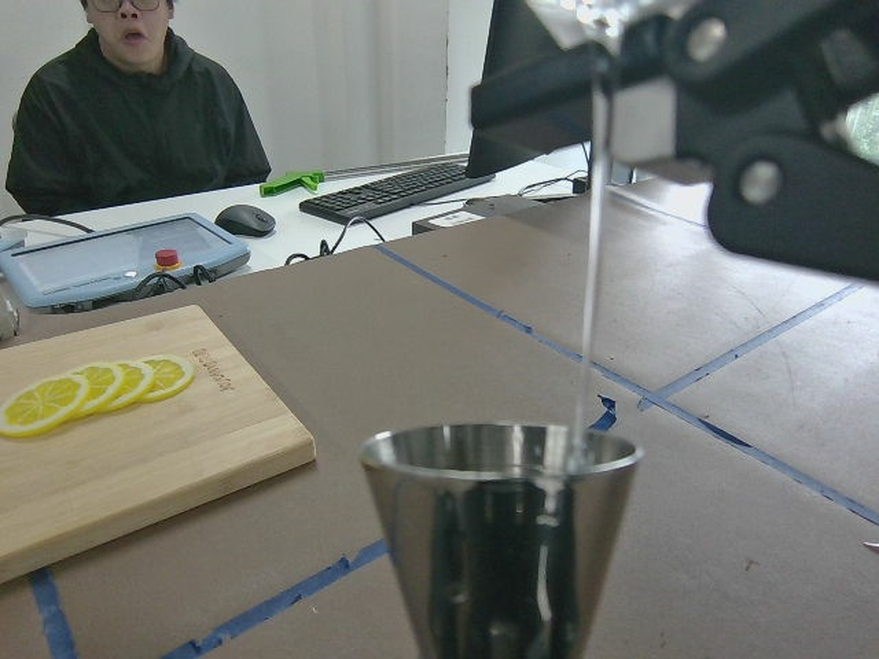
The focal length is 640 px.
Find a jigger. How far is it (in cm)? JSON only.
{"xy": [501, 522], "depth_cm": 9.6}
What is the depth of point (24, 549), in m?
0.322
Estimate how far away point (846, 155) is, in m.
0.075
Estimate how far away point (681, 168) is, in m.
0.098
